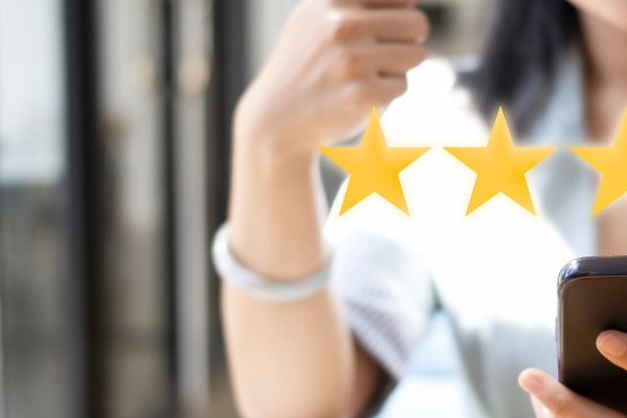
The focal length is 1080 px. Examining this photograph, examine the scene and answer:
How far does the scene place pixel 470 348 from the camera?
46.8 inches

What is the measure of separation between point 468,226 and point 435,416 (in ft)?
0.84

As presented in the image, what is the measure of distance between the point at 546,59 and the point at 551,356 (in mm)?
357

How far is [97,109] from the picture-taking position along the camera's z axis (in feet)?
9.18

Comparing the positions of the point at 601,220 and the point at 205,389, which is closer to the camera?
the point at 601,220

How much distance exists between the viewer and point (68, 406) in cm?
272

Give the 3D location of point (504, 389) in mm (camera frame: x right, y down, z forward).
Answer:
(207, 196, 1158)

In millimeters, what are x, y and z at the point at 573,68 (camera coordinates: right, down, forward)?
(297, -161, 1226)

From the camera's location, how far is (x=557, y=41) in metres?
1.25

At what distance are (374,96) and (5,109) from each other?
5.02ft

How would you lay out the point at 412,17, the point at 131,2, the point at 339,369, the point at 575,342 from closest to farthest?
the point at 575,342 < the point at 412,17 < the point at 339,369 < the point at 131,2

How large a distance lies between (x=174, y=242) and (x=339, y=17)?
3125 mm

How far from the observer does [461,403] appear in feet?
4.24

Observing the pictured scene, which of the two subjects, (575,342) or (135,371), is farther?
(135,371)

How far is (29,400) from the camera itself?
96.2 inches

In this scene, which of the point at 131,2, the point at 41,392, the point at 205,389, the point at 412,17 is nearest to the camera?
the point at 412,17

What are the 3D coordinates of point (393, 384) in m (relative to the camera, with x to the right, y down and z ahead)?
(0.09, 0.19, 1.17)

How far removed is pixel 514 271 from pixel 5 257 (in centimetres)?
137

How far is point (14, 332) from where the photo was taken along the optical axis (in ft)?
7.45

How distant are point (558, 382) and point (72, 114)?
222cm

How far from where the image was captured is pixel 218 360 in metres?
4.52

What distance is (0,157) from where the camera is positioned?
87.0 inches

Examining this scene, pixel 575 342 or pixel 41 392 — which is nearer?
pixel 575 342
